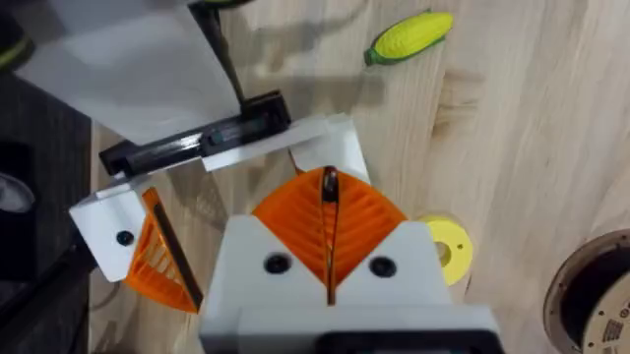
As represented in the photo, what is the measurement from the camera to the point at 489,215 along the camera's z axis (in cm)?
43.1

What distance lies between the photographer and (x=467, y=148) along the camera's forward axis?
410mm

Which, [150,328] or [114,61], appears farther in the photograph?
[150,328]

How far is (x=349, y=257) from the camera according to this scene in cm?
14.7

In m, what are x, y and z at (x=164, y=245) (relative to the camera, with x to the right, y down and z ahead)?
(-0.098, 0.047, 0.229)

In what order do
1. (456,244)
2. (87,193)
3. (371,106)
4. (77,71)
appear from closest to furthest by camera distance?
(77,71), (371,106), (456,244), (87,193)

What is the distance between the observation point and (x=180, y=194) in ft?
1.285

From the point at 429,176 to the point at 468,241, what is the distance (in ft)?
0.292

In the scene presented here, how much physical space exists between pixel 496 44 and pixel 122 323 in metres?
0.527

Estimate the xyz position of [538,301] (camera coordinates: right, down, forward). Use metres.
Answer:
(0.284, 0.168, 0.465)

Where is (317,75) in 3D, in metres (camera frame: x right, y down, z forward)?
(-0.002, -0.101, 0.377)

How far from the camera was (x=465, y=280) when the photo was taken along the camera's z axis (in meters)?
0.448

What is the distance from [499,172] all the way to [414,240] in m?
0.321

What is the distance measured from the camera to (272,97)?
191mm

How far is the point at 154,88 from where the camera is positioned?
144 millimetres

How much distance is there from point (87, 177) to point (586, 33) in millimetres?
1350

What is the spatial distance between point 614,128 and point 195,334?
21.67 inches

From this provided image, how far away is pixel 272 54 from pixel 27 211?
4.220 feet

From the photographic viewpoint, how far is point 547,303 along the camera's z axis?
1.520 feet

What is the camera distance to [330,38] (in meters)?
0.370

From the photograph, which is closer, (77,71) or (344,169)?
(77,71)

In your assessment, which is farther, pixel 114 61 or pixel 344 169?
pixel 344 169

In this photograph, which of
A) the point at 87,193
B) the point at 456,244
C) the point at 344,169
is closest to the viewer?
the point at 344,169
